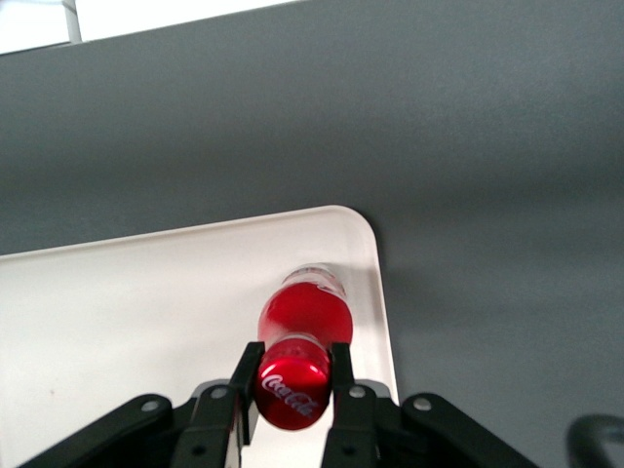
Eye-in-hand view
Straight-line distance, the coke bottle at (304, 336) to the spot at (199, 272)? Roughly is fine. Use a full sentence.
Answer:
In the real scene, the coke bottle at (304, 336) and the spot at (199, 272) are separated by 215 mm, point to point.
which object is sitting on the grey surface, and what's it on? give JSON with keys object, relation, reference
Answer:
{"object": "beige tray", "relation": "on", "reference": "grey surface"}
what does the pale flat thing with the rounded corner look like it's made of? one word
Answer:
Plastic
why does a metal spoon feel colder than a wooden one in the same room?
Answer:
Metal conducts heat away from your hand faster than wood does.
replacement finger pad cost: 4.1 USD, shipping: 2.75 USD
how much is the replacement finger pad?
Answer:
4.1 USD
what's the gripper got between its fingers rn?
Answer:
a red Coca-Cola bottle
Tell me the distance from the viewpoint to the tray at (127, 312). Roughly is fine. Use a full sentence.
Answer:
From where the picture was taken, the tray at (127, 312) is about 333 mm away.
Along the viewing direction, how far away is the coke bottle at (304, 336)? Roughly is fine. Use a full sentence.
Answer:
The estimated depth of the coke bottle at (304, 336) from the camera is 137 mm.
